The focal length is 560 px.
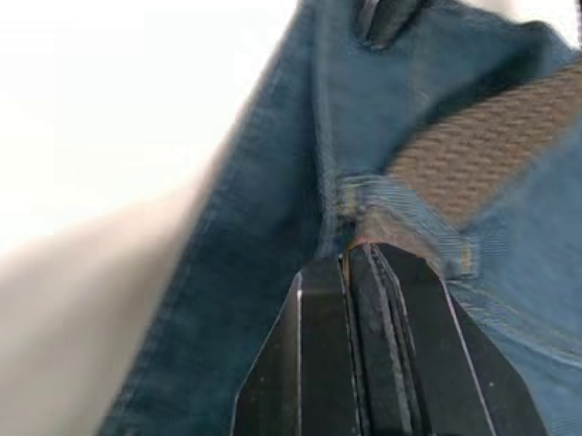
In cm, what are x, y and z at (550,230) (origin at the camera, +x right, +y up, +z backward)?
(10.0, -0.5, -20.9)

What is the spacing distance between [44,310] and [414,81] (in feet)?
0.458

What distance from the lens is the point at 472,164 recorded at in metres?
0.165

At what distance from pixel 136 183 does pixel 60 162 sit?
22 mm

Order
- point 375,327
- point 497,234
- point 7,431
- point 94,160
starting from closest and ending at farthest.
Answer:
point 375,327 < point 7,431 < point 94,160 < point 497,234

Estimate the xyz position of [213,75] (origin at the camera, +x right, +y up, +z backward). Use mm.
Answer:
(-26, 48, -187)

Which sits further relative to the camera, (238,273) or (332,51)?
(332,51)

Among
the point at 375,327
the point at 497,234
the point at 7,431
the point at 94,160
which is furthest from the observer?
the point at 497,234

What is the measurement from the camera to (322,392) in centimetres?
6.1

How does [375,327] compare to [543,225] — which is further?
[543,225]

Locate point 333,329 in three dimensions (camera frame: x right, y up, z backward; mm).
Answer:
(5, -14, -69)

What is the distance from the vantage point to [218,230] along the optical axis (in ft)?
0.540

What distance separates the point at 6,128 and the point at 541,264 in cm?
18.4

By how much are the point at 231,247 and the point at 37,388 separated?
62 mm

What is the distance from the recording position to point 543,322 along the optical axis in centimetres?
19.6

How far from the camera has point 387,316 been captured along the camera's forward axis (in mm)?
70

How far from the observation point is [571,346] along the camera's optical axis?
0.647ft

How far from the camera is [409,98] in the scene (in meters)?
0.194

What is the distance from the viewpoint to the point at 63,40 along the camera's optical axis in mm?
176

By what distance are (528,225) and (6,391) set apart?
0.177 m

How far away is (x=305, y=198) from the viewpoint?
0.557 ft

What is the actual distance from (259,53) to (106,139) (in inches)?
2.39
